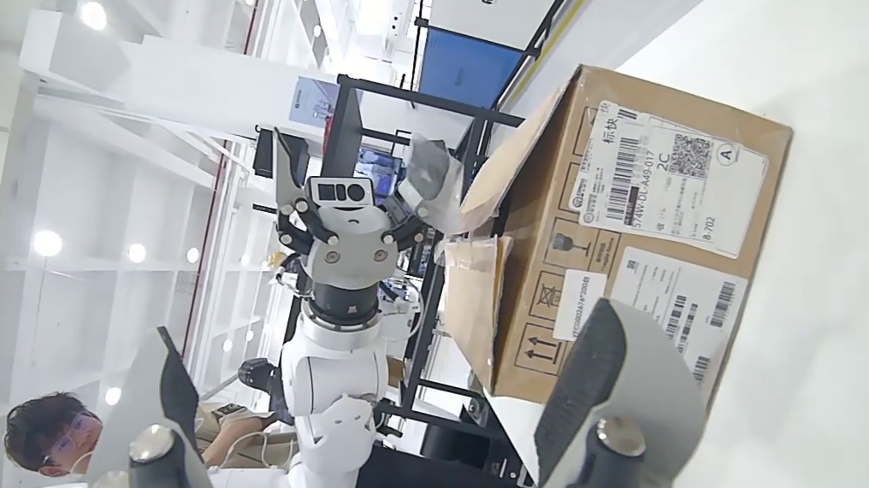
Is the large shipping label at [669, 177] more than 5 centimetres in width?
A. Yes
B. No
A. Yes
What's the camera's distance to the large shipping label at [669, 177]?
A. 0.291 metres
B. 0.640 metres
A. 0.291 metres
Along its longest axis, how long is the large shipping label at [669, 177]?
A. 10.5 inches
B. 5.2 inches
B. 5.2 inches
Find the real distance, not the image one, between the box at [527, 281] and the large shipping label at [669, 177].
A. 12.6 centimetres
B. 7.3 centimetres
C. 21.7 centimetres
A. 12.6 centimetres
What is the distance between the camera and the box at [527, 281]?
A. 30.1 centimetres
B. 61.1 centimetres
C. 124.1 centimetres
A. 30.1 centimetres
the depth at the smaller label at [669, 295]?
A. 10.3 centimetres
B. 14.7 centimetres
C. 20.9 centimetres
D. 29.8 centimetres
D. 29.8 centimetres
